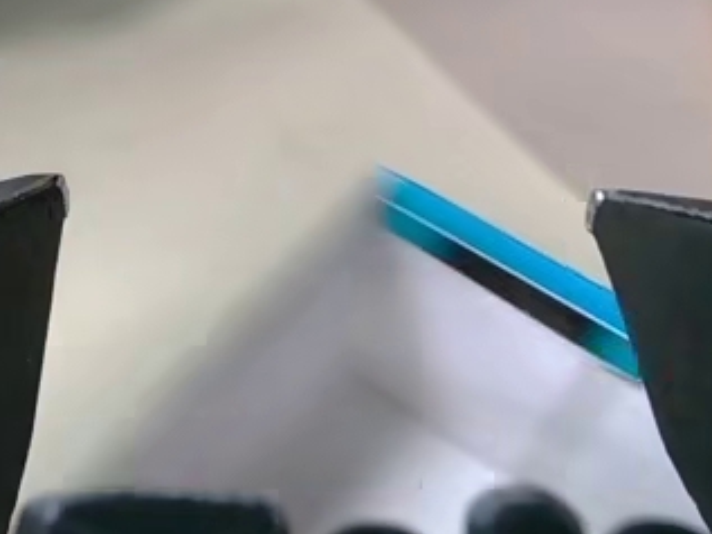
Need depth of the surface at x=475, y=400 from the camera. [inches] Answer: approximately 9.8in
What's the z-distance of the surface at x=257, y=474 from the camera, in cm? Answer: approximately 23.4cm
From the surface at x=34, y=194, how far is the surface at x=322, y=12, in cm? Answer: approximately 31.1cm
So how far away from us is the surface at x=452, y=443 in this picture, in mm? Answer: approximately 248mm
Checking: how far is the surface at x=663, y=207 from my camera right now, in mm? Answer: approximately 93mm
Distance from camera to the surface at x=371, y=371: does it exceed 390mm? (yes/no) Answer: no
